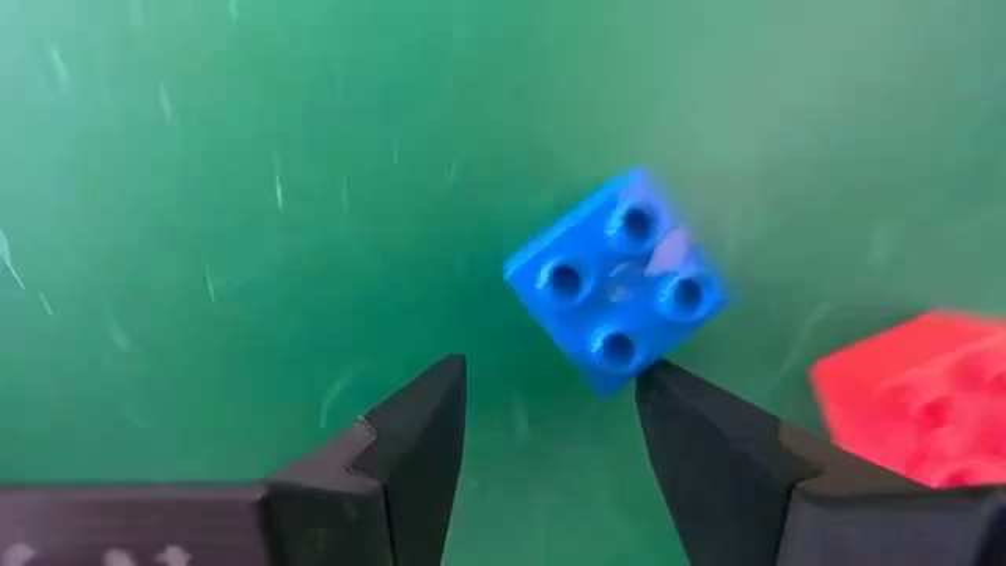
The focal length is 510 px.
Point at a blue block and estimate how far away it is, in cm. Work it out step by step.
Location: (613, 280)
Edge pixels: (550, 334), (686, 228)
Size in the image = √((686 - 550)² + (334 - 228)²) = 172 px
True size ≈ 3.2 cm
Depth = focal length · true size / size in the image = 510 · 3.2 / 172 = 9.5 cm
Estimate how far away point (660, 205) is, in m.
0.09
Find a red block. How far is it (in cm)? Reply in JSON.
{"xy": [909, 387], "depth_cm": 10.5}
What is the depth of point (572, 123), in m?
0.12
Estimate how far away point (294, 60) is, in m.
0.11
